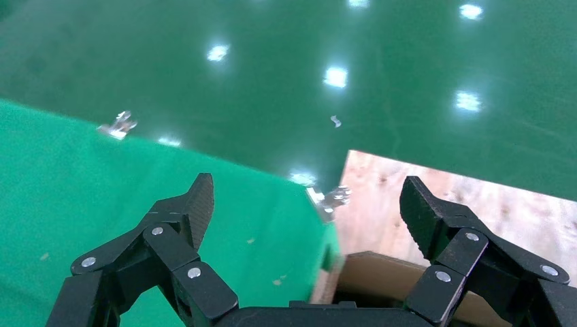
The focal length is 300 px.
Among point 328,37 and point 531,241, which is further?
point 328,37

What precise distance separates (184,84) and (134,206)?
1.012 feet

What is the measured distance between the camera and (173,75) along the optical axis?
0.692 metres

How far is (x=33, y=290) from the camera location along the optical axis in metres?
0.470

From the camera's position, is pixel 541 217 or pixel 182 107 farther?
pixel 182 107

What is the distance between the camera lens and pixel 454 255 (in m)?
0.091

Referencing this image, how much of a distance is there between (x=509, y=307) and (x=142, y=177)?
1.798ft

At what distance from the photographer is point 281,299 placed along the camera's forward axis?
1.363 feet

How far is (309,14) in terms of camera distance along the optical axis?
0.716 metres

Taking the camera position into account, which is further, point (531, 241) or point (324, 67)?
point (324, 67)

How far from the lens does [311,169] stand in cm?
56.3

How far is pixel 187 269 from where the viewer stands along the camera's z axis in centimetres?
8.3

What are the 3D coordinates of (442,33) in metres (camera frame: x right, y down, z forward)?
(0.334, -0.292, 0.647)

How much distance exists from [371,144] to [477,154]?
189 mm

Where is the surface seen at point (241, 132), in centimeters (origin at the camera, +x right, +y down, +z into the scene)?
(-10.1, -7.0, 61.2)

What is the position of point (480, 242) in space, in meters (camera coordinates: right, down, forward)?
(0.063, 0.025, 0.097)

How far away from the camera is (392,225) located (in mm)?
494

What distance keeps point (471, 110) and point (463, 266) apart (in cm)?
58.6

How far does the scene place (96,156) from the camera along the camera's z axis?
0.561m

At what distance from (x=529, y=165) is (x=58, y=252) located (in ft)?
2.684

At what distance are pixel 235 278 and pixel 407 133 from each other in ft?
1.318
